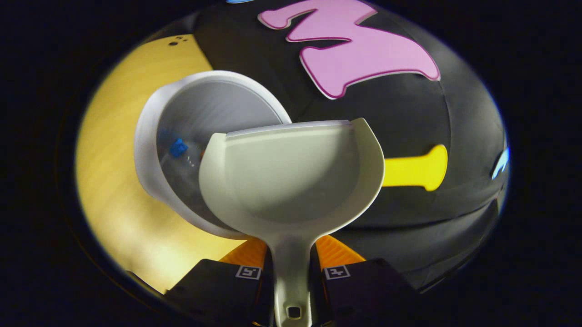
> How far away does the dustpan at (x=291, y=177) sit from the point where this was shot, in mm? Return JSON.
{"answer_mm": 159}
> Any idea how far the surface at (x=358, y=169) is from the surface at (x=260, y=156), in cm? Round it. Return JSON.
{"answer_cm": 11}
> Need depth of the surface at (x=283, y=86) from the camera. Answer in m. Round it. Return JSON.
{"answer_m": 0.36}
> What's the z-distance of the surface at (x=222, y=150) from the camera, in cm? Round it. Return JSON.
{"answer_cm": 17}
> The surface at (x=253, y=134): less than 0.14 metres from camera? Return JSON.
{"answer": false}
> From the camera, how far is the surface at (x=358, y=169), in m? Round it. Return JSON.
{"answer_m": 0.15}
